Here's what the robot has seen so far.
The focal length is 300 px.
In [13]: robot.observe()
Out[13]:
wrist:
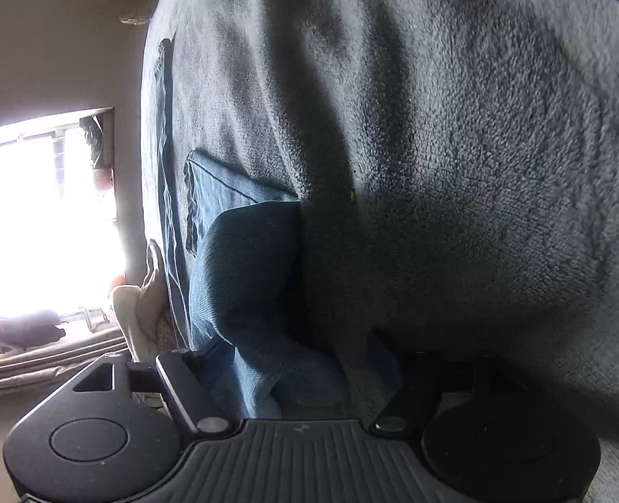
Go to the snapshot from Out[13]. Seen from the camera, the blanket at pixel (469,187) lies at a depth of 0.085 m.
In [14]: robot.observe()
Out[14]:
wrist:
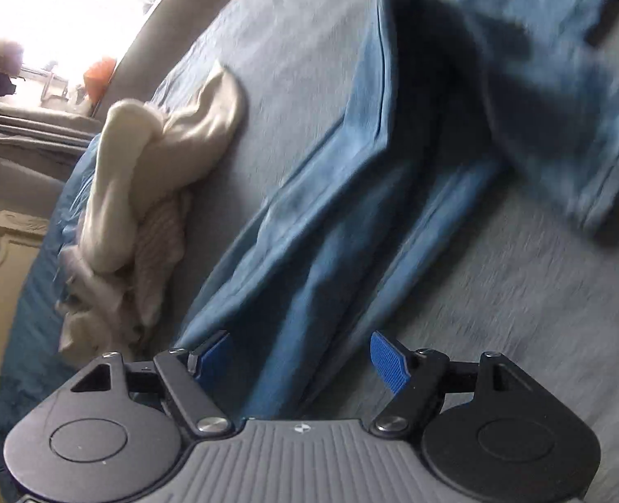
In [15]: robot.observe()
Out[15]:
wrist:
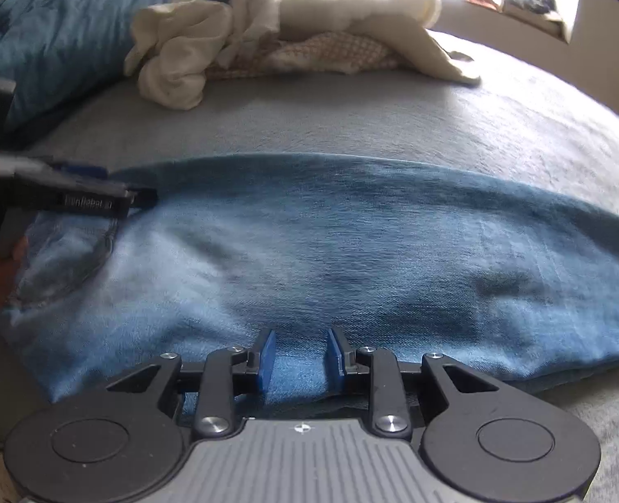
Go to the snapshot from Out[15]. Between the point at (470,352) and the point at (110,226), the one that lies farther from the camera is the point at (110,226).
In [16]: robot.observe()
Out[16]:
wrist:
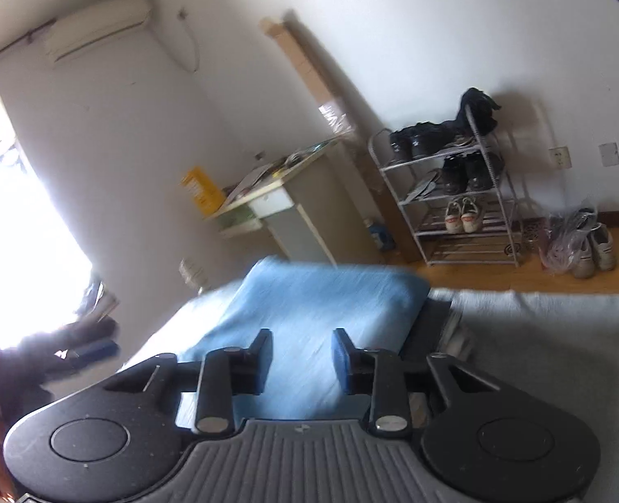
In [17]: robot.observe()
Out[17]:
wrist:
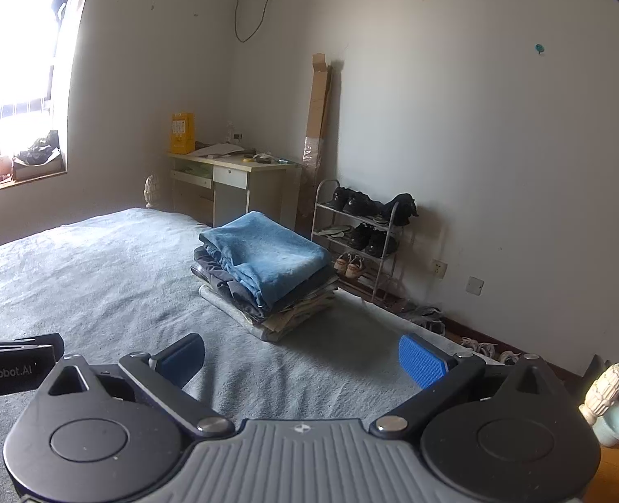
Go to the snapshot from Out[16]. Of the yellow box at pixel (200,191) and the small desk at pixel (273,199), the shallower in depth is the small desk.
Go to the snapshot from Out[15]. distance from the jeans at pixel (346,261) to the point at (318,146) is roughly 0.146 m
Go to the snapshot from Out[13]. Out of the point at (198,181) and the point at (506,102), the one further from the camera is the point at (198,181).
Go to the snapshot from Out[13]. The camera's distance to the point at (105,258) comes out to 2.127 m.
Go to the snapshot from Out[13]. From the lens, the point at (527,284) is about 0.074 m away.
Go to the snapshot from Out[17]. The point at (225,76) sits 1.939 m from the camera.
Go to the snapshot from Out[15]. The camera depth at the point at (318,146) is 0.301 m.
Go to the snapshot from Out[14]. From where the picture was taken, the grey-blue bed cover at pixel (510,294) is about 0.158 m away.
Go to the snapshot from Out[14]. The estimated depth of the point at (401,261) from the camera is 0.199 m.
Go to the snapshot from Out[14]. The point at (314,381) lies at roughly 0.221 m from the camera.
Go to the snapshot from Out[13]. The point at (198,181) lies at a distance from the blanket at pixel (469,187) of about 0.250 m.
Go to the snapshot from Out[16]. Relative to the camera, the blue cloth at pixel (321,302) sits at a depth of 0.281 m.
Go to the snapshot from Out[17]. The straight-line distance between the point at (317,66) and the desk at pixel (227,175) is 0.811 m.
